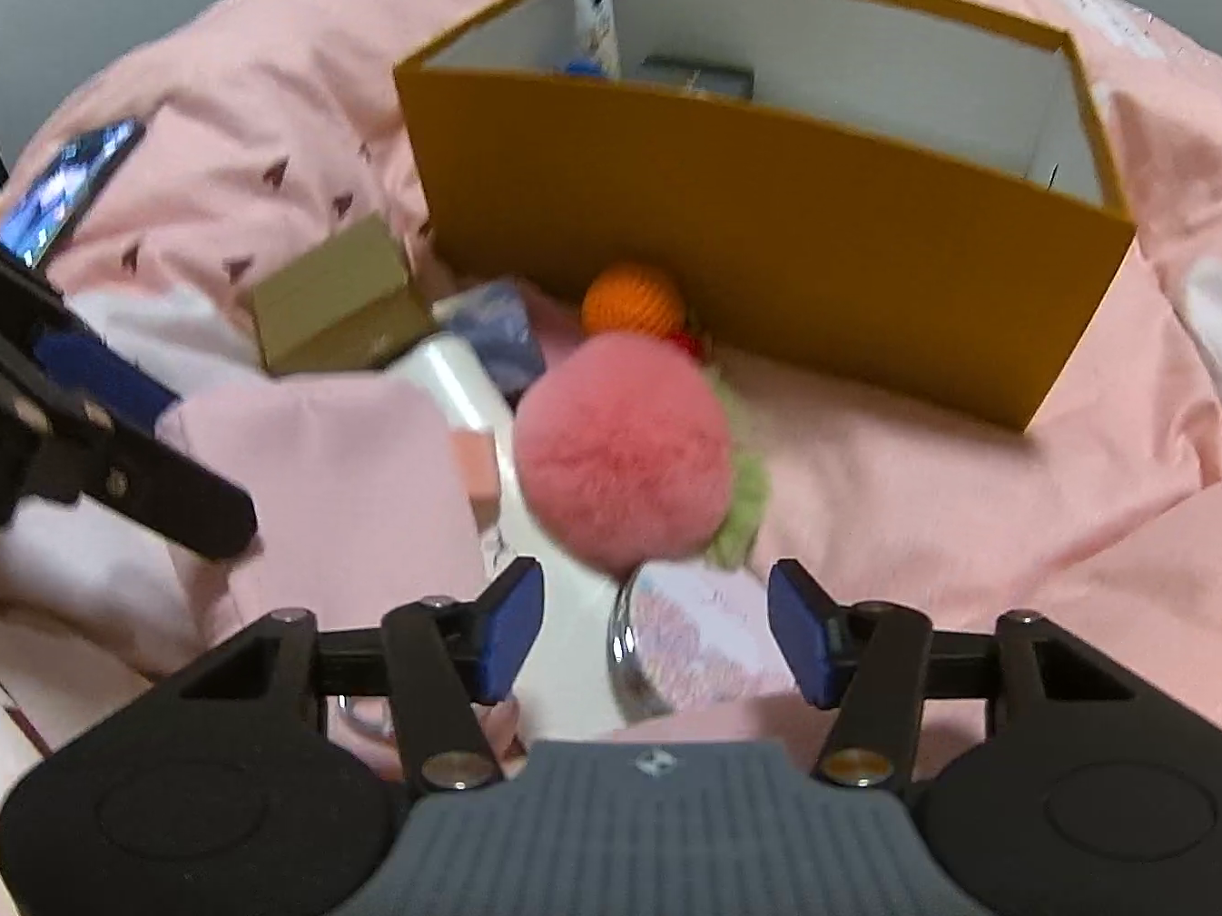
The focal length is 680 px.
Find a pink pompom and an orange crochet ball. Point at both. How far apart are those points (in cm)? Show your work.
Pink pompom: pixel (621, 445), depth: about 19.8 cm
Orange crochet ball: pixel (631, 300), depth: about 25.5 cm
Offset across the image: about 5.1 cm
Depth offset = 25.5 - 19.8 = 5.7 cm
Straight-line distance = sqrt(offset across the image^2 + depth offset^2) = sqrt(5.1^2 + 5.7^2) = 7.6 cm
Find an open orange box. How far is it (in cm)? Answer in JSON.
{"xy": [762, 236], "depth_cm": 23.8}
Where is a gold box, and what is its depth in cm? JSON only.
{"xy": [336, 295], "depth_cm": 21.2}
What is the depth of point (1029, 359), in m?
0.222
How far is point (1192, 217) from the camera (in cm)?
31.5
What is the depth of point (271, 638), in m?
0.075
